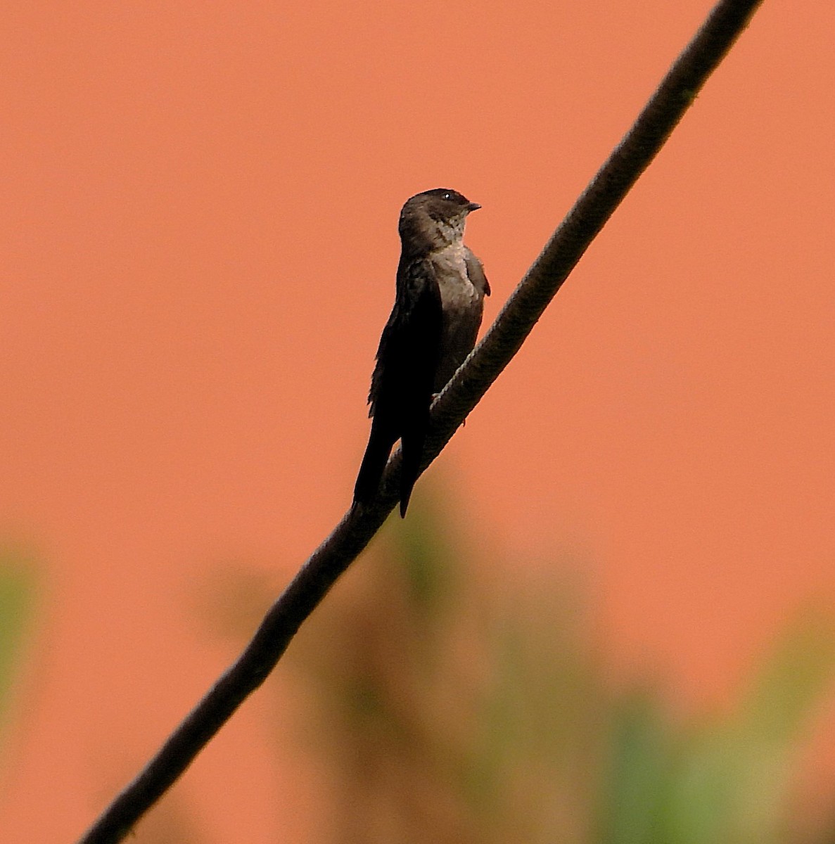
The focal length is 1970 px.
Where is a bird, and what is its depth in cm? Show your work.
Location: (422, 334)
Endpoints: (366, 503), (455, 193)
Span in the image = sqrt((455 - 366)^2 + (503 - 193)^2) = 323 px
Actual span: about 12.2 cm
Distance from the camera = focal length * actual span / span in the image = 1970 * 12.2 / 323 = 74.4 cm
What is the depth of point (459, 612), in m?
0.66
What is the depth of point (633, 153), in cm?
51.6
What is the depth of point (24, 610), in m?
0.64
